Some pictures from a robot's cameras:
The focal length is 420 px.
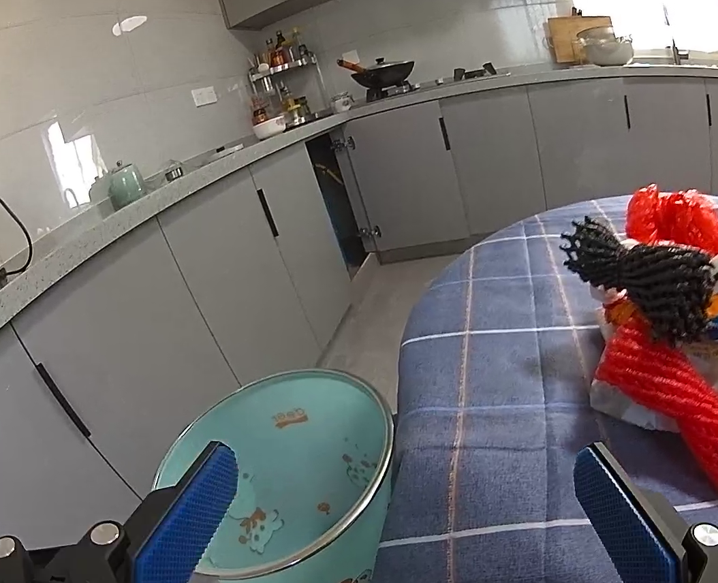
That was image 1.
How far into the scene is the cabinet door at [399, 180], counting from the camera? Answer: Roughly 188.7 centimeters
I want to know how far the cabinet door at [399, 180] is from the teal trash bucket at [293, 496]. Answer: Roughly 164.6 centimeters
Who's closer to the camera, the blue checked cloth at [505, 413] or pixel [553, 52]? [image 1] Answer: The blue checked cloth at [505, 413]
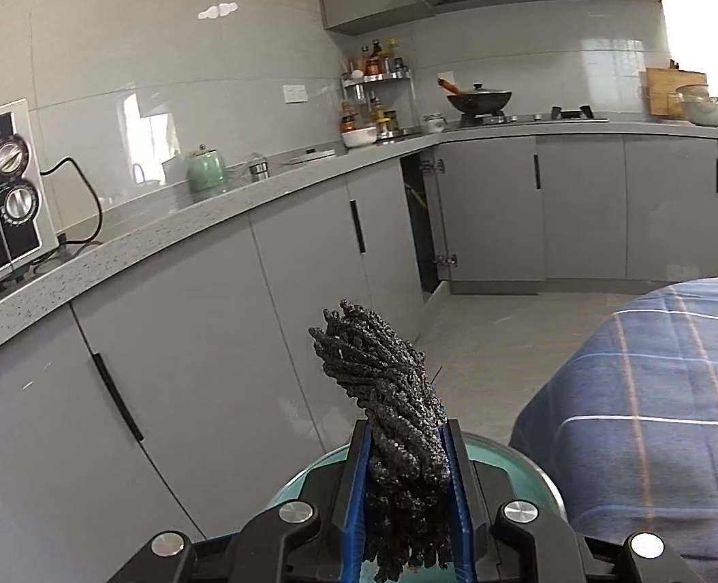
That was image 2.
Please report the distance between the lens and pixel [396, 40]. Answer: Roughly 214.7 centimeters
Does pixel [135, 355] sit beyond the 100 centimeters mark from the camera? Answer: Nope
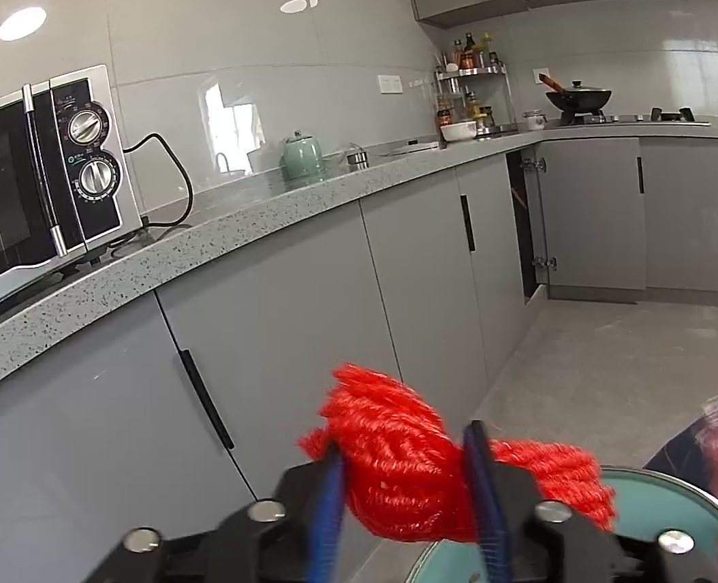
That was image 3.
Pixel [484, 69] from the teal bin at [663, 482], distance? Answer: Roughly 223.2 centimeters
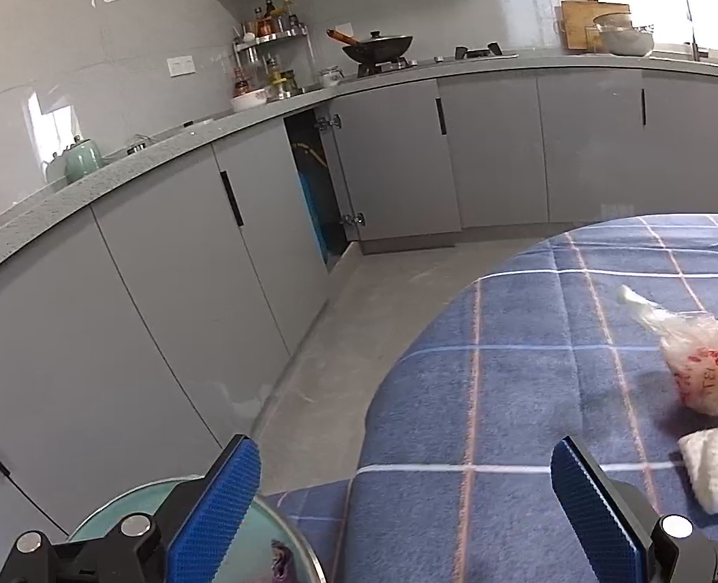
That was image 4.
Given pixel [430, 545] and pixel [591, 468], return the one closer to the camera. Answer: Pixel [591, 468]
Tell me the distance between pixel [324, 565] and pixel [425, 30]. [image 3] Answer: Roughly 242.2 centimeters
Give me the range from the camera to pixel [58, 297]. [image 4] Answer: Roughly 54.9 centimeters
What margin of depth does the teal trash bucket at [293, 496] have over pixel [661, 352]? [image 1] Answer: Roughly 28.1 centimeters
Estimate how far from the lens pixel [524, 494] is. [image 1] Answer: Roughly 18.7 centimeters
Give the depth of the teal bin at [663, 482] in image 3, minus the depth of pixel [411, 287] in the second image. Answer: -131.8 centimeters
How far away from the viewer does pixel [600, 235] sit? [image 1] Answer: Roughly 22.7 centimeters
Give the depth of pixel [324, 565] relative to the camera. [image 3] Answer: Roughly 7.0 centimeters
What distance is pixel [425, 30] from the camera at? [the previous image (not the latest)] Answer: Roughly 195.6 centimeters
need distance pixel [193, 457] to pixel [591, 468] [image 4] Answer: Roughly 89.3 centimeters
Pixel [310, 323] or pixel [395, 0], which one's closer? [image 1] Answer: Pixel [310, 323]
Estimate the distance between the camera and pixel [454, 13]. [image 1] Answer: Roughly 188.9 centimeters
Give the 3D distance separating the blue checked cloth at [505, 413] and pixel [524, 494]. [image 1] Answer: Roughly 6.8 centimeters
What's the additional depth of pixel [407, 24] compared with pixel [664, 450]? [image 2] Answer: Roughly 185.6 centimeters
